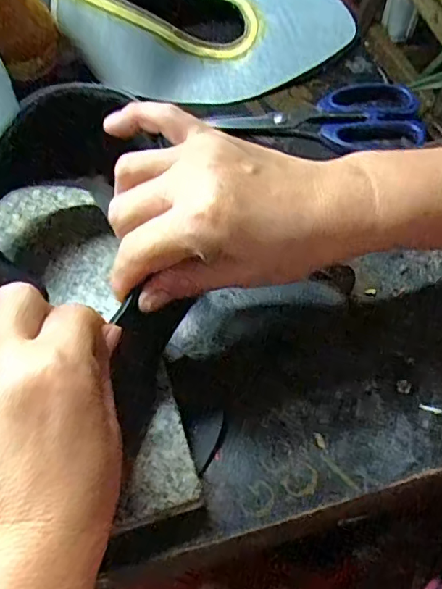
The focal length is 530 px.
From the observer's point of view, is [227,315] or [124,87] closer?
[227,315]

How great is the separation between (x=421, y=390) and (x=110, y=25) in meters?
0.35

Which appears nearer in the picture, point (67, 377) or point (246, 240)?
point (67, 377)

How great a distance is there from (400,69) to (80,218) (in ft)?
3.97

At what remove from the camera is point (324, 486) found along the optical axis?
27.4 centimetres

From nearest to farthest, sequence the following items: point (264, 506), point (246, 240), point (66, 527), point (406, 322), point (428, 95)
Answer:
point (66, 527) → point (246, 240) → point (264, 506) → point (406, 322) → point (428, 95)

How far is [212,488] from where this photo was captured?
27.5cm

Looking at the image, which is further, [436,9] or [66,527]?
[436,9]

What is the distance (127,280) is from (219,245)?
0.05 metres

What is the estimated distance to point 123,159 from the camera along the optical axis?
0.27 meters

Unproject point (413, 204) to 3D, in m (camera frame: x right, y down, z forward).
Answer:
(0.092, -0.043, 0.253)

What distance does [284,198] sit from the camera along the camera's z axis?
0.25 meters

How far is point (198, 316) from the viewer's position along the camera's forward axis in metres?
0.34

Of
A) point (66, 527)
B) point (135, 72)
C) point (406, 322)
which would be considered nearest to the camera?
point (66, 527)

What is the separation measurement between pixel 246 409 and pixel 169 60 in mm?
295

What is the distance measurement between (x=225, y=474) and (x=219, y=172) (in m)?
0.15

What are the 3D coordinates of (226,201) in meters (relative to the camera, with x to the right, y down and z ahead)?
(0.003, -0.040, 0.235)

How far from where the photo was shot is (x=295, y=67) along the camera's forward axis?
18.20 inches

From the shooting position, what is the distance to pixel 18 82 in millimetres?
422

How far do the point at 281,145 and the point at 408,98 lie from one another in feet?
0.36

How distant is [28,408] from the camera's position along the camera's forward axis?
0.600 ft

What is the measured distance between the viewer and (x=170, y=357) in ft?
1.04

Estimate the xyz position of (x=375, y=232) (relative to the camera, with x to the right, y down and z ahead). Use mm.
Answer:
(76, -30, 258)
